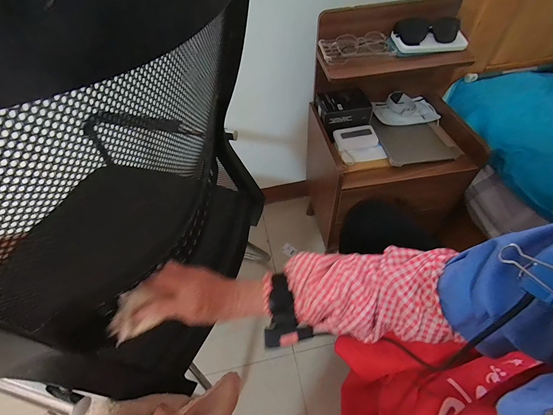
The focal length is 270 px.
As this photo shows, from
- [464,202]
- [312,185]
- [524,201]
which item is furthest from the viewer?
[312,185]

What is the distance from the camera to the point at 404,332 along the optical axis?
13.93 inches

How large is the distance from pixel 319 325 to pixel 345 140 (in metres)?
0.47

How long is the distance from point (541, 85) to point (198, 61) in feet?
2.94

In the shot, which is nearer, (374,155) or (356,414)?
(356,414)

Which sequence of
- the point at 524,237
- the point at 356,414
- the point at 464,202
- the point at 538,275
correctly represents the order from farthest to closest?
the point at 464,202
the point at 356,414
the point at 524,237
the point at 538,275

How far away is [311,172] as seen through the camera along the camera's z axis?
958 millimetres

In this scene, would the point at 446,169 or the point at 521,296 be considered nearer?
the point at 521,296

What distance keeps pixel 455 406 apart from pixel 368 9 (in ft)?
2.48

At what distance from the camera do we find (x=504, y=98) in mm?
720

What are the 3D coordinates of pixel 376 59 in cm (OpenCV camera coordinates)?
(23.9, -35.3, 64.8)

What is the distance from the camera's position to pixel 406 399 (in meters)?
0.41

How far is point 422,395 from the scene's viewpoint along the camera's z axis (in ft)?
1.28

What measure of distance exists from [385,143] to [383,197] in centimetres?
14.1

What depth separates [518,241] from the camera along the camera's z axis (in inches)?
9.19

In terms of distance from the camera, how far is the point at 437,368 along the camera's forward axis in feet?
1.33

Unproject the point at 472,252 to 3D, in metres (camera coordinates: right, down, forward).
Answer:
(0.185, 0.042, 0.260)

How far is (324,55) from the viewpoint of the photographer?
63.6cm

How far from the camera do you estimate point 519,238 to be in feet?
0.77

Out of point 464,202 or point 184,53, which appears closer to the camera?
point 184,53

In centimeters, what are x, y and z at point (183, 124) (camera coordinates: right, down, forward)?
(-14.1, -12.5, 41.1)

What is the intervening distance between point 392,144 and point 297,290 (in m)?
0.51

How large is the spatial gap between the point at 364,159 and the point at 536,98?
479mm
